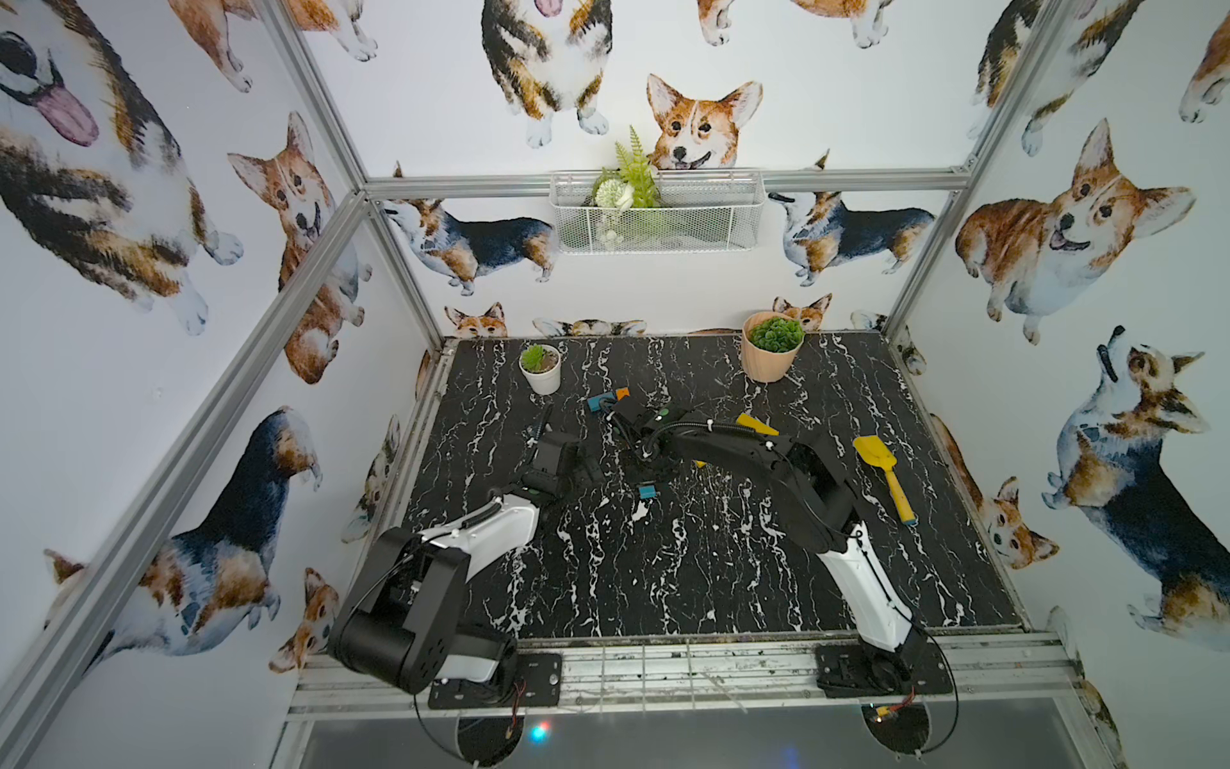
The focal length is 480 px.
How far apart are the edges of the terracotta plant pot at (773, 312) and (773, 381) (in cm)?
16.1
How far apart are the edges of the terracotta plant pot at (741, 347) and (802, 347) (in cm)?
13.3
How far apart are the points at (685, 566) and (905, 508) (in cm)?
43.9
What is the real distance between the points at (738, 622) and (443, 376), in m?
0.873
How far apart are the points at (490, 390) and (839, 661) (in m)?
0.884
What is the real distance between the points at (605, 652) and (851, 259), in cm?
96.8
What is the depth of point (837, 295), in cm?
119.7
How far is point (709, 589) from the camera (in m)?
0.844
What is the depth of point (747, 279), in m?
1.152
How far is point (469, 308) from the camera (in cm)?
119.4
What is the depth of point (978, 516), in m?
0.976
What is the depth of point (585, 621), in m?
0.813
